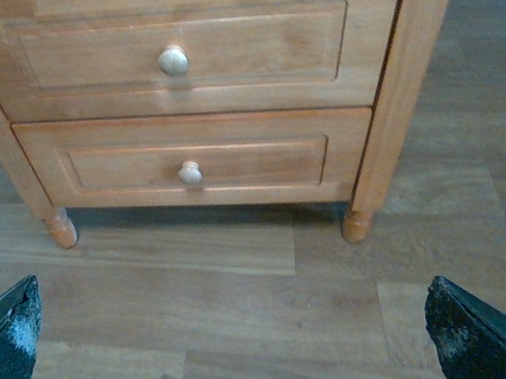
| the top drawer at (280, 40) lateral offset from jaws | 7.2 centimeters right |
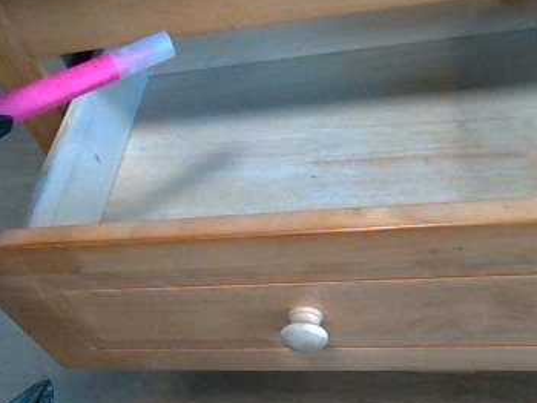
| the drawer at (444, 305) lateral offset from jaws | 9.1 centimeters right |
